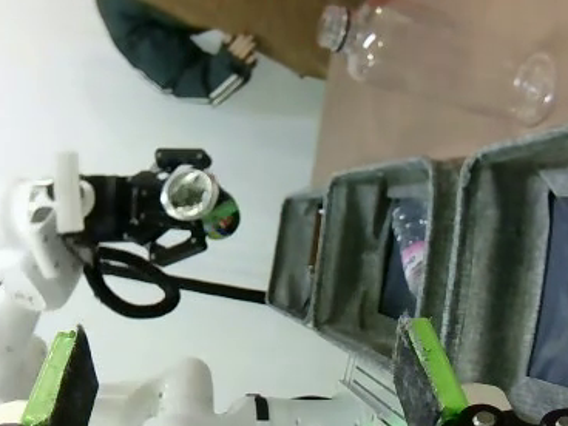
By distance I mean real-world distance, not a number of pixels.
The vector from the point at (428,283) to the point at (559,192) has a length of 14.5 centimeters.
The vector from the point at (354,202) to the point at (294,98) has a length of 81.9 centimeters.
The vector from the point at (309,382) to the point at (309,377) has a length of 1.6 centimeters.
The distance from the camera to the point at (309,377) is 157.4 centimeters.
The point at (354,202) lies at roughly 78.6 centimeters from the camera.
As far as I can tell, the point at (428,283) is 50.6 centimeters from the camera.
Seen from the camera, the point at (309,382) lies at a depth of 157.8 centimeters.
